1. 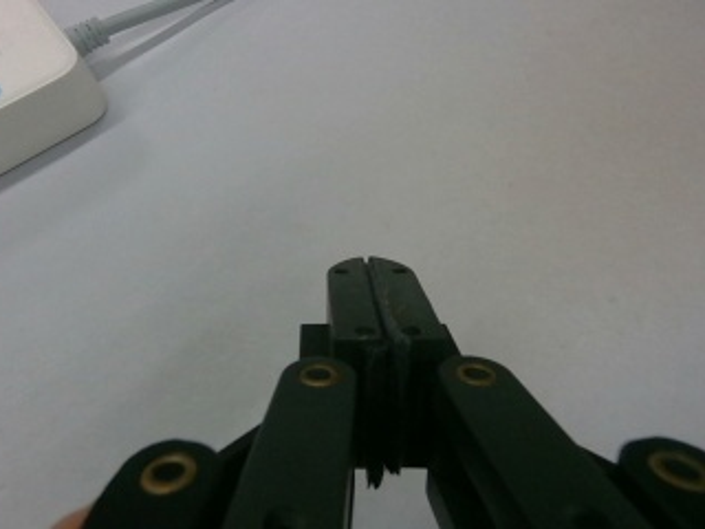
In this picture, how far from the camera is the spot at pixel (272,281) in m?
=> I'd say 0.175 m.
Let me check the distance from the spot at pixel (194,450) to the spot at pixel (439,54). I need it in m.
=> They're about 0.218 m apart.
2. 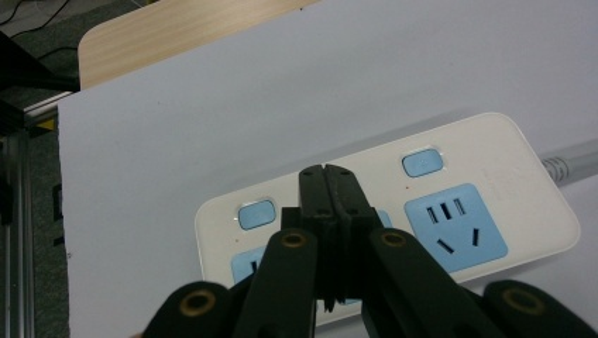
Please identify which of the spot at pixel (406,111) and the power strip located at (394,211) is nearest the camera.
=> The power strip located at (394,211), by the look of it.
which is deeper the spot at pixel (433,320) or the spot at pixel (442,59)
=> The spot at pixel (442,59).
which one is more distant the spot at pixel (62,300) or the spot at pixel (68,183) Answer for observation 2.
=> The more distant is the spot at pixel (62,300).
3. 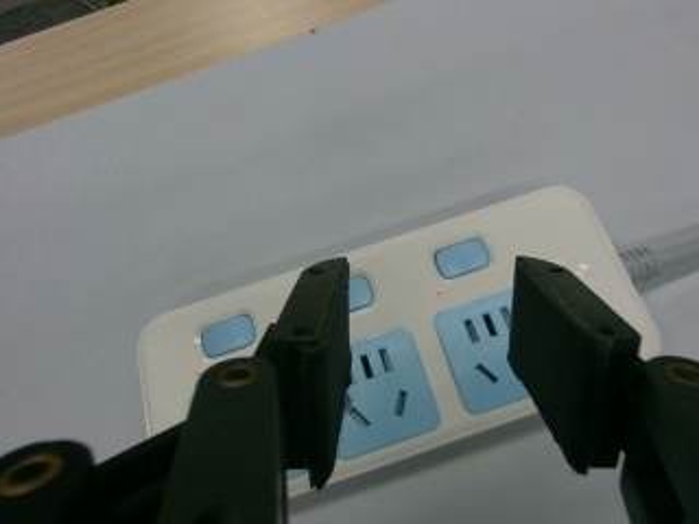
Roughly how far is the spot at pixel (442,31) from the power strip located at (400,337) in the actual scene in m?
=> Roughly 0.165 m in a straight line.
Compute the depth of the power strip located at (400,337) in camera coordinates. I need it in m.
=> 0.154 m.
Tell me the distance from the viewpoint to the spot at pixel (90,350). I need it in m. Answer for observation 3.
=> The camera is 0.203 m from the spot at pixel (90,350).
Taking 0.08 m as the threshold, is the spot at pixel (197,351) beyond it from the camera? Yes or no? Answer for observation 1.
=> Yes
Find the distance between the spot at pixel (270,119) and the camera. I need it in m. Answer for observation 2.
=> Approximately 0.201 m.
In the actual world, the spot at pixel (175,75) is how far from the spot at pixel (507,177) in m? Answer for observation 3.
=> The distance is about 0.197 m.
